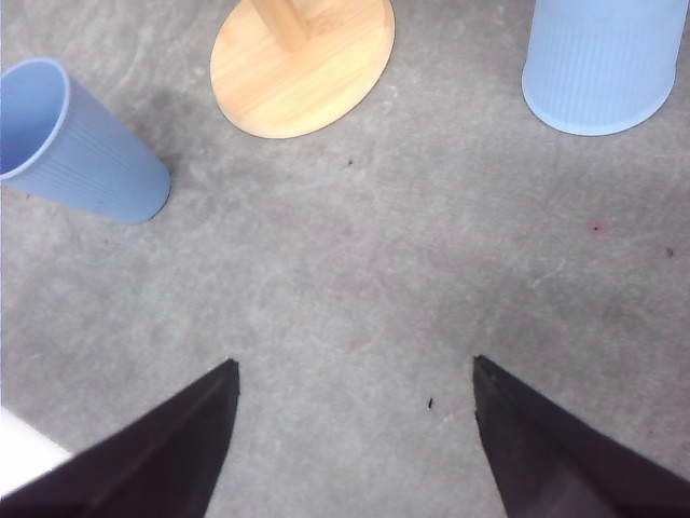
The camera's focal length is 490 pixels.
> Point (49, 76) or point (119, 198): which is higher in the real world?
point (49, 76)
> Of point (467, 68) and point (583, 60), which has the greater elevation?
point (583, 60)
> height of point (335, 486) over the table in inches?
0.0 inches
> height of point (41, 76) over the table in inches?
4.1 inches
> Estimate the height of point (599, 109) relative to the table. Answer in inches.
0.8 inches
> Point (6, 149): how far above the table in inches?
3.5 inches
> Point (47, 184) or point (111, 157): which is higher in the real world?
point (47, 184)
